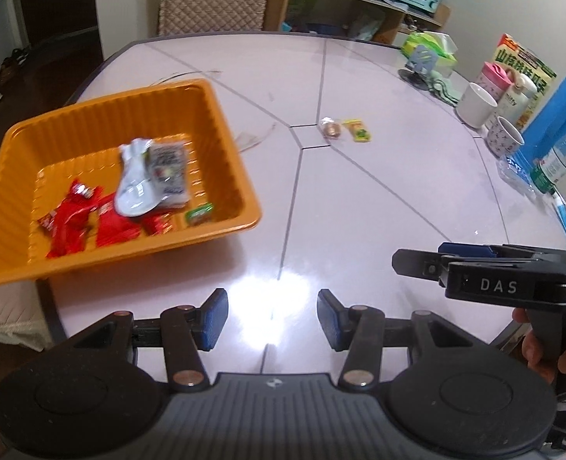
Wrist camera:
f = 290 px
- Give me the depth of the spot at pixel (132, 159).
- Roughly 27.8 cm
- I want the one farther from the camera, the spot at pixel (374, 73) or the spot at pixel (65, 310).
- The spot at pixel (374, 73)
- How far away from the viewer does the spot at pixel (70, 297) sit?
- Roughly 22.2 cm
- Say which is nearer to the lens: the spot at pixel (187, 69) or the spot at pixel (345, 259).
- The spot at pixel (345, 259)
